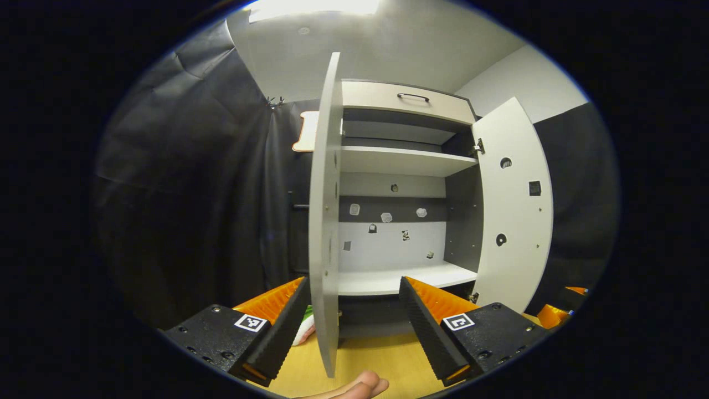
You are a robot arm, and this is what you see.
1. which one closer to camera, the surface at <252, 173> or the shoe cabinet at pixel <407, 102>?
the shoe cabinet at pixel <407, 102>
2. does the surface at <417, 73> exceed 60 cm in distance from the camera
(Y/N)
Y
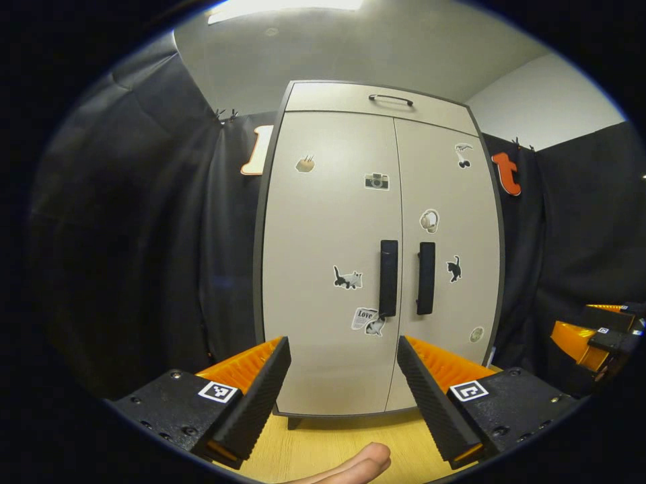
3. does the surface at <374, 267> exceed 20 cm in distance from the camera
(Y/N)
Y
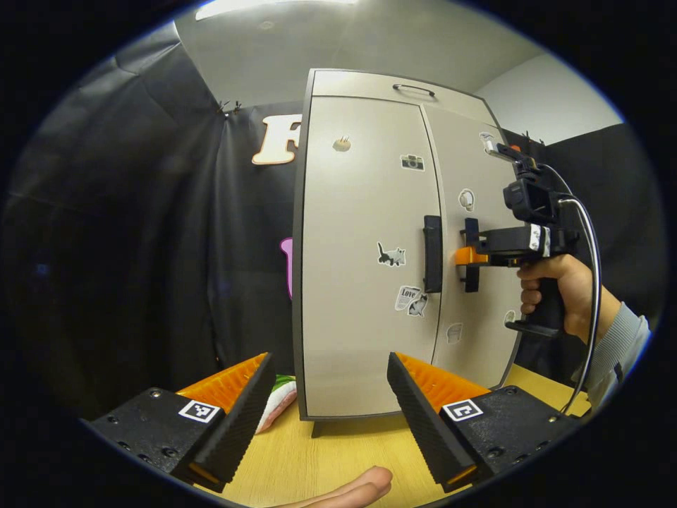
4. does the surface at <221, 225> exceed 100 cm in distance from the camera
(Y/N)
N
